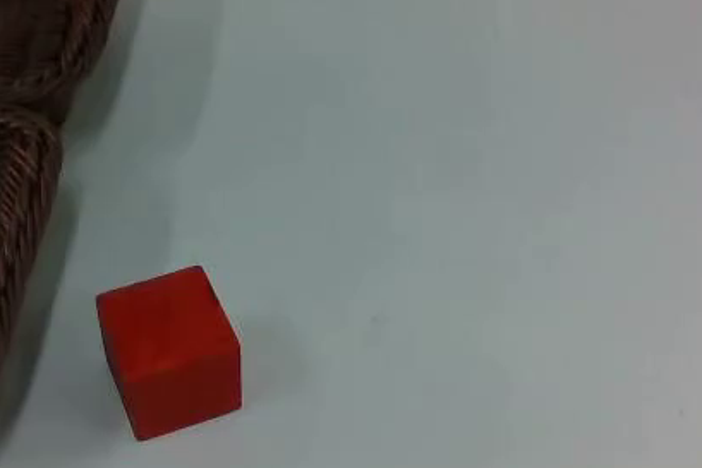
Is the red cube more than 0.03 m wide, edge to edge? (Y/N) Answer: Y
